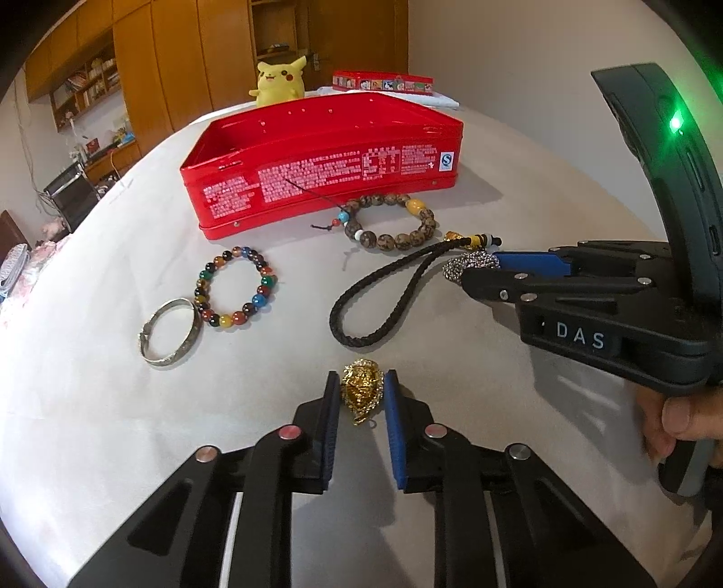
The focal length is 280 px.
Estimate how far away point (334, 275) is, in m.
0.170
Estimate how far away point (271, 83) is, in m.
0.475
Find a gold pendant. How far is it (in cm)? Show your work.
Pixel: (362, 380)
Edges: (361, 358), (361, 423)
Size in pixels = 423 − 358 = 65 px
Actual size ≈ 3.0 cm
Depth = focal length × actual size / size in pixels = 280 × 3.0 / 65 = 12.9 cm
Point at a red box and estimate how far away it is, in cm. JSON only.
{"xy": [342, 148], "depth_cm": 18.5}
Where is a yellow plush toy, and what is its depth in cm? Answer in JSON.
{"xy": [279, 82], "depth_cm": 47.7}
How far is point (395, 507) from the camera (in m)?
0.088
